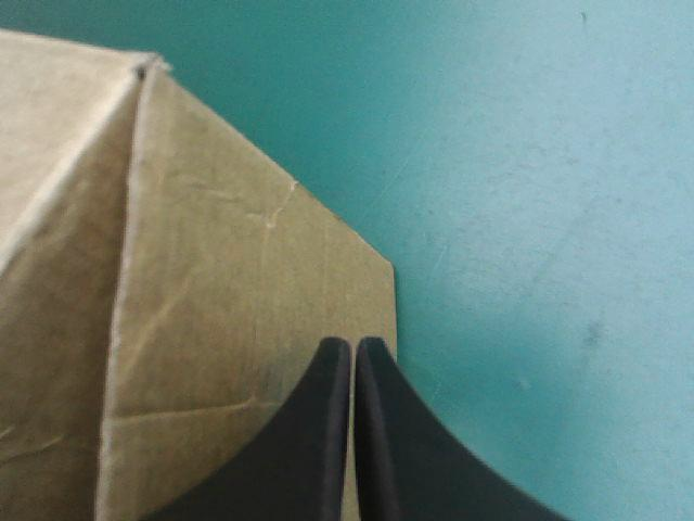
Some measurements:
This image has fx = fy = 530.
camera range to the spot at 299,68: 11.4 inches.
the spot at 318,452 camera depth: 2.9 inches.
distance from camera to the spot at 412,224: 10.3 inches.
the spot at 374,310 camera depth: 8.6 inches.
nearer item, the spot at 301,106 vs the spot at 633,503: The spot at 633,503.
distance camera to the spot at 413,22: 10.9 inches.
direct distance the spot at 301,106–the spot at 318,452: 9.2 inches.
